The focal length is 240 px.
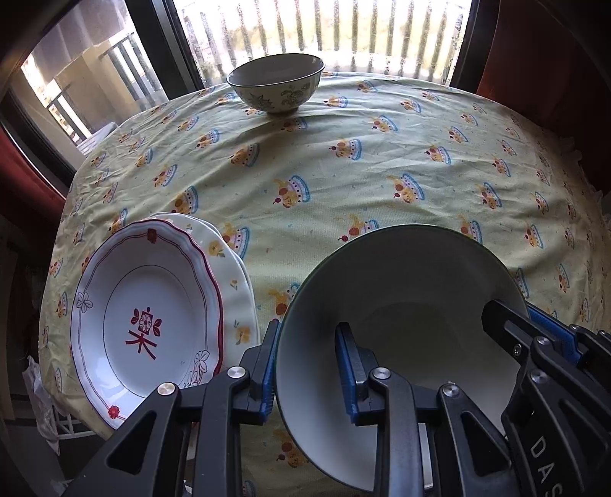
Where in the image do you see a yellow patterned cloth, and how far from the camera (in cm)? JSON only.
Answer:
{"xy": [382, 172], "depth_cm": 22.5}

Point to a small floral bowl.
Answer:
[276,82]

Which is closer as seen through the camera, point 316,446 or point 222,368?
point 316,446

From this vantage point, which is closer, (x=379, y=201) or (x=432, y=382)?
(x=432, y=382)

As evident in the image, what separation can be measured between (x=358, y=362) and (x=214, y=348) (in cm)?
8.8

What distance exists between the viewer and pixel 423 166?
8.90 inches

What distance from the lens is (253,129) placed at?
261mm

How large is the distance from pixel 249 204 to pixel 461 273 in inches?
7.50

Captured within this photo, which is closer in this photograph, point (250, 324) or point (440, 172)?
point (250, 324)

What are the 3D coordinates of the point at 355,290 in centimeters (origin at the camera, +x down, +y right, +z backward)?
(1.1, 2.2, -10.8)

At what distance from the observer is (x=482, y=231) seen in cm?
19.6

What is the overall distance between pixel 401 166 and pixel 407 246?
0.171m

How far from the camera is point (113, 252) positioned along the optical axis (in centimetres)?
15.9

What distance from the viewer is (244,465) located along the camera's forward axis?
13.7 cm

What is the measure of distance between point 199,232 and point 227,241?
43 millimetres

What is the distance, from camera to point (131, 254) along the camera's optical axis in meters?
0.164

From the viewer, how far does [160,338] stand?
0.504 feet

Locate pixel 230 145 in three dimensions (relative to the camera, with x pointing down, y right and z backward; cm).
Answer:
(-15.1, -9.6, -25.3)

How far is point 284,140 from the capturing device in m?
0.249
